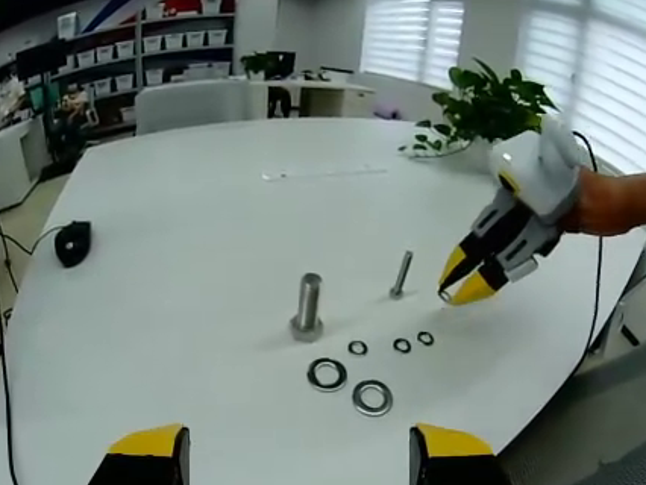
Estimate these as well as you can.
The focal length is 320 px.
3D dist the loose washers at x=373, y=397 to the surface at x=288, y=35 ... 178 inches.
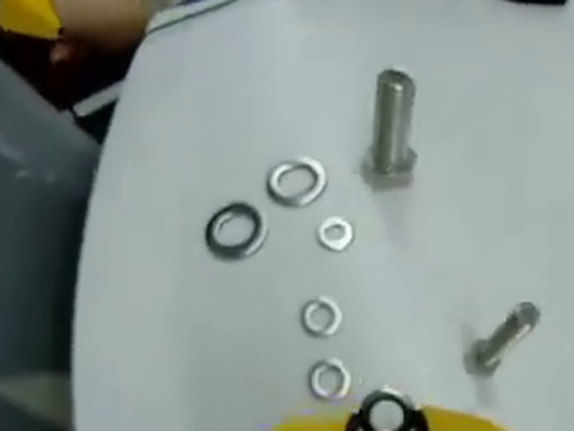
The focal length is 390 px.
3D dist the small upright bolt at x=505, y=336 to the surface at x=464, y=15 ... 14 inches.
